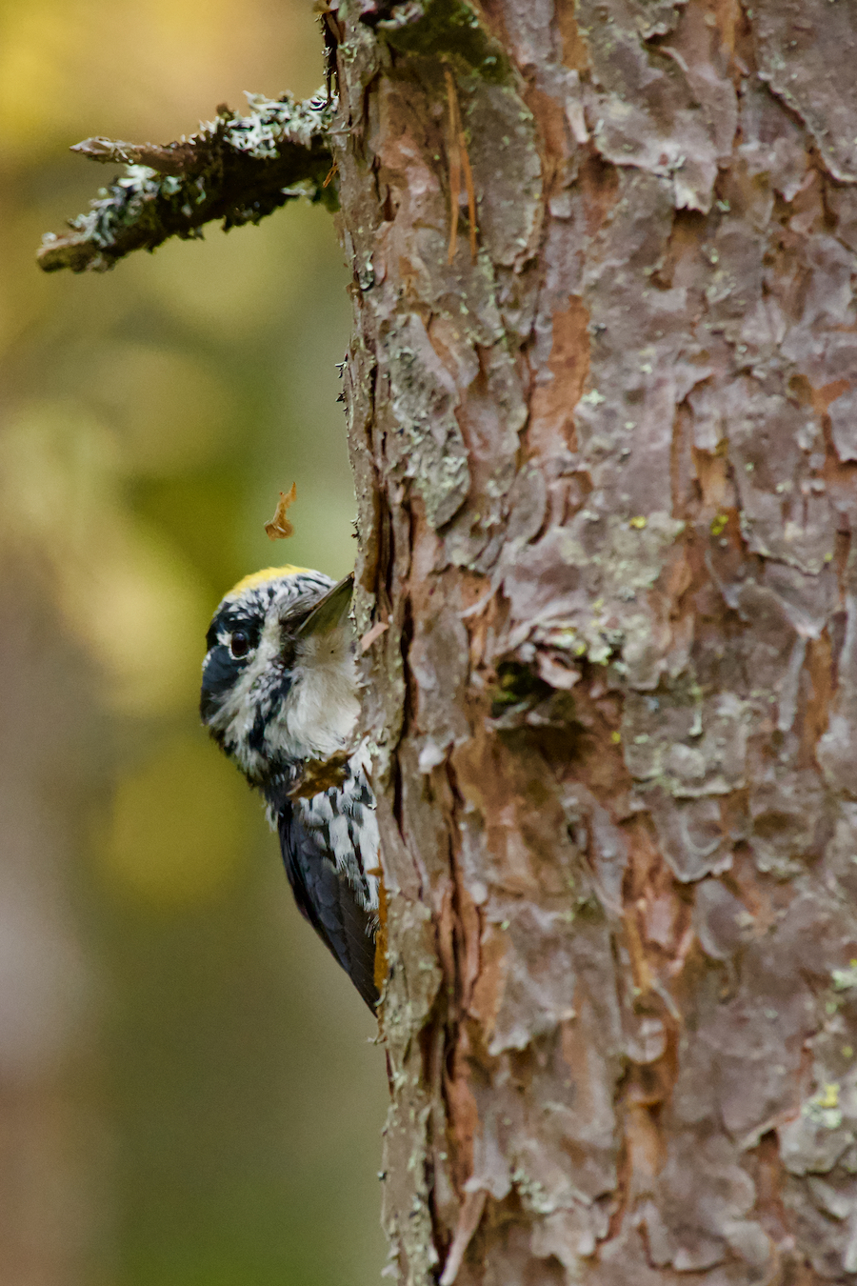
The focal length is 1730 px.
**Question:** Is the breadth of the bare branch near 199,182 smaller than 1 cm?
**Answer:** No

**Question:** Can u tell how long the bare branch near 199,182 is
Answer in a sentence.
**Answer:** At full length, the bare branch near 199,182 measures close to 8.7 cm.

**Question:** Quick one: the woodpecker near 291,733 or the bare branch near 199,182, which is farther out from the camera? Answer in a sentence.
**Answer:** Looking at the bare branch near 199,182 and the woodpecker near 291,733, the one further back is the woodpecker.

